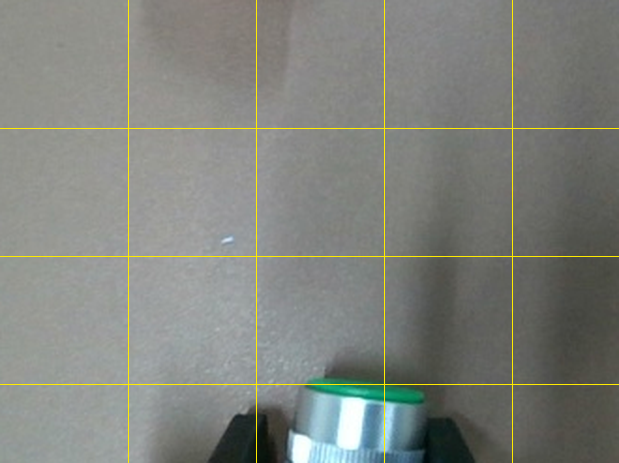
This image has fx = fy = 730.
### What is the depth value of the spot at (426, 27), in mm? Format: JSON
{"result_mm": 168}

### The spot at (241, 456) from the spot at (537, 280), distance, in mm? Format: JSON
{"result_mm": 73}

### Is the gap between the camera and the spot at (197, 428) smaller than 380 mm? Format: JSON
{"result": true}

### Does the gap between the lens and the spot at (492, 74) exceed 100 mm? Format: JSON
{"result": true}

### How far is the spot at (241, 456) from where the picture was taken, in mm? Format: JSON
{"result_mm": 145}

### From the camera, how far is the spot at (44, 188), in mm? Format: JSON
{"result_mm": 182}

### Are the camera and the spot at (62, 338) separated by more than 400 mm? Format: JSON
{"result": false}

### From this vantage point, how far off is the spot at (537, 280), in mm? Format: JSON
{"result_mm": 159}

